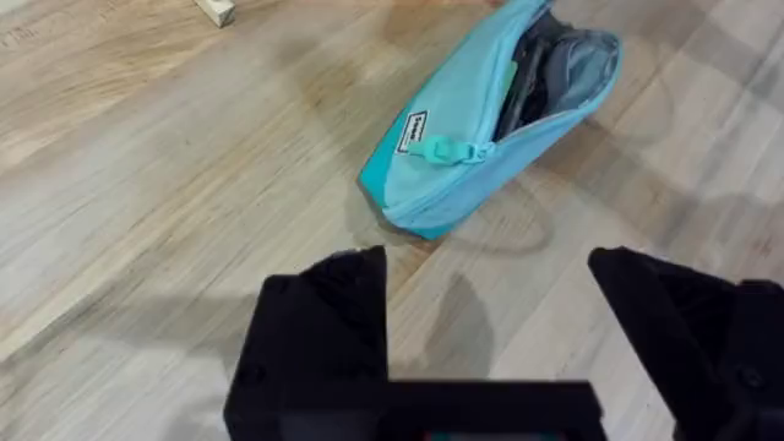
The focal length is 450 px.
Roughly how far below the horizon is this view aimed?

67 deg.

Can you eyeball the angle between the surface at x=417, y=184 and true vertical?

27 deg.

